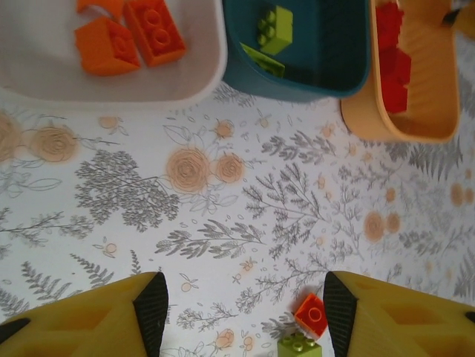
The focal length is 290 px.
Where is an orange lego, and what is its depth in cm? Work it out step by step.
Position in the image: (149, 20)
Edges: (135, 38), (173, 20)
Span in pixels = √((173 − 135)² + (38 − 20)²) = 42 px
Real span ≈ 3.5 cm
Distance from the camera = focal length × real span / span in pixels = 290 × 3.5 / 42 = 24.2 cm
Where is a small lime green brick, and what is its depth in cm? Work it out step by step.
Position in the image: (294, 345)
Edges: (277, 344), (318, 344)
Span in pixels = 318 − 277 = 41 px
Real span ≈ 4.0 cm
Distance from the camera = focal length × real span / span in pixels = 290 × 4.0 / 41 = 28.3 cm
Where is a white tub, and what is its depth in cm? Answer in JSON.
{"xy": [43, 77], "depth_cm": 21.2}
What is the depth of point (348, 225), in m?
0.35
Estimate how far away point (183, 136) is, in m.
0.26
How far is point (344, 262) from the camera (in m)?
0.35
